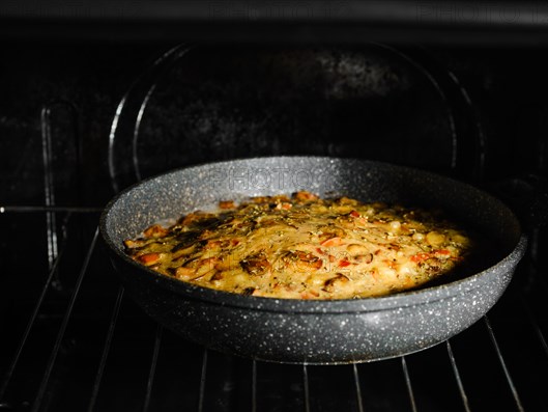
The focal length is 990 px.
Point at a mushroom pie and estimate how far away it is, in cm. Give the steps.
Pixel: (305, 247)
Edges: (127, 247), (469, 247)
Size in the image = 469 − 127 = 342 px
Real size ≈ 24.4 cm
Depth = focal length × real size / size in the image = 990 × 24.4 / 342 = 70.6 cm
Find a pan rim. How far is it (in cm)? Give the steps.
Pixel: (314, 305)
Edges: (106, 243), (507, 271)
Size in the image = √((507 − 106)² + (271 − 243)²) = 402 px
Real size ≈ 24.8 cm
Depth = focal length × real size / size in the image = 990 × 24.8 / 402 = 61.1 cm
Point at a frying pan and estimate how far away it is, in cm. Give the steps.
Pixel: (314, 316)
Edges: (112, 253), (513, 272)
Size in the image = √((513 − 112)² + (272 − 253)²) = 401 px
Real size ≈ 26.1 cm
Depth = focal length × real size / size in the image = 990 × 26.1 / 401 = 64.4 cm
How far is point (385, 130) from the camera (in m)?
0.896
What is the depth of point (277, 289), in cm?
66.0
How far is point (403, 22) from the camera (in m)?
0.533
